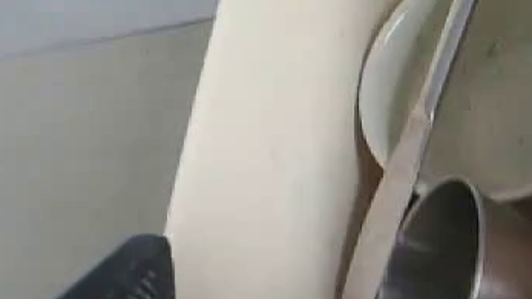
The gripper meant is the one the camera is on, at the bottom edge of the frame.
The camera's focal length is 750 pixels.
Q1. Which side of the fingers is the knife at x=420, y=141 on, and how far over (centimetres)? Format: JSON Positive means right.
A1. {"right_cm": 2.9}

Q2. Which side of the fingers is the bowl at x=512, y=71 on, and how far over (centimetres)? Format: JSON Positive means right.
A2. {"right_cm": 7.5}

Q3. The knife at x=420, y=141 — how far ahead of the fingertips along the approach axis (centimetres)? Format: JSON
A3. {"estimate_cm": 20.1}

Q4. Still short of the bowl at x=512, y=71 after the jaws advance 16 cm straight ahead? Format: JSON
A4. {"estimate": true}

